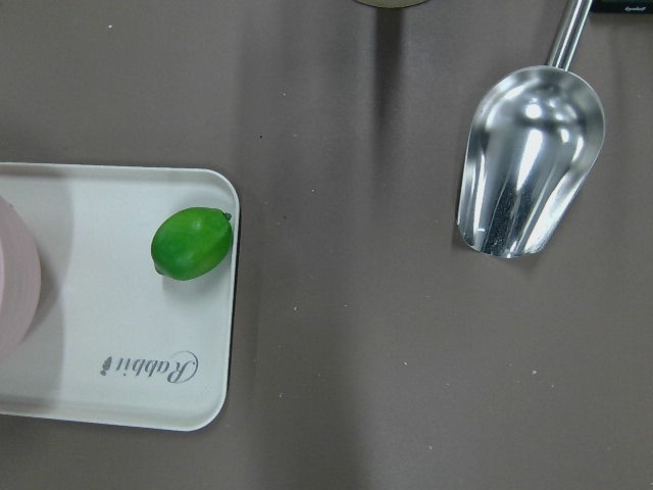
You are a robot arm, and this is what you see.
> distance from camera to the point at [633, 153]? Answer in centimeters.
38.8 cm.
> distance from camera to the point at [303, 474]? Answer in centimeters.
39.2 cm.
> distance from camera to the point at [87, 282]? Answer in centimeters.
42.1 cm.
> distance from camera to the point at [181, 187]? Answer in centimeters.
42.1 cm.
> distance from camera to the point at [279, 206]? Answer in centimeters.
41.2 cm.
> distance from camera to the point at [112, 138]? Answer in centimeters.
43.1 cm.
